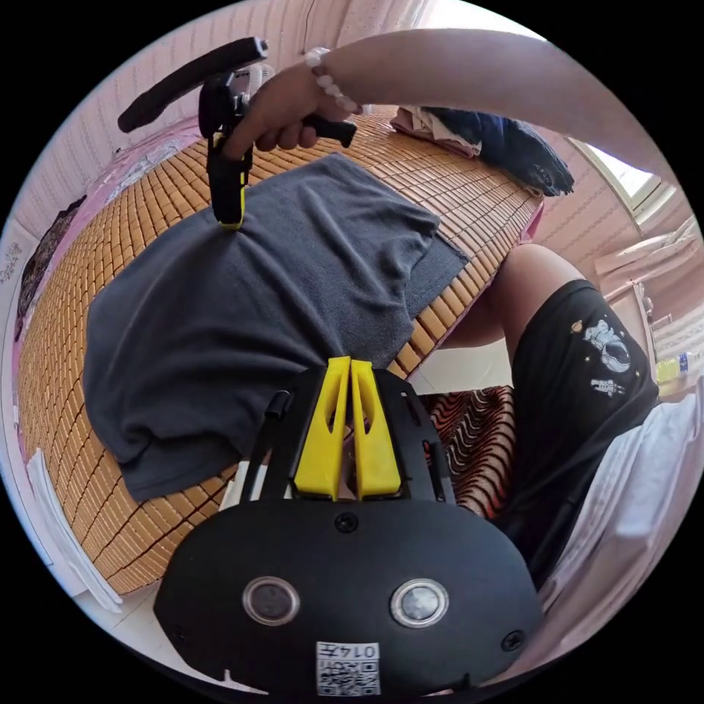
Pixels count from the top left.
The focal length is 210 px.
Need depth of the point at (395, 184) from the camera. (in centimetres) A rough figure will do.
28 centimetres
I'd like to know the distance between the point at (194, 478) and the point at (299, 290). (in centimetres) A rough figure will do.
21 centimetres
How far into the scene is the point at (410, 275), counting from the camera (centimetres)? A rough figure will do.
22 centimetres
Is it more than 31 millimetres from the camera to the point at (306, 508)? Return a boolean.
true
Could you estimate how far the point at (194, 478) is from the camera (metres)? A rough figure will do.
0.14 metres
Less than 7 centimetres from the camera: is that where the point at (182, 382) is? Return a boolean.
false
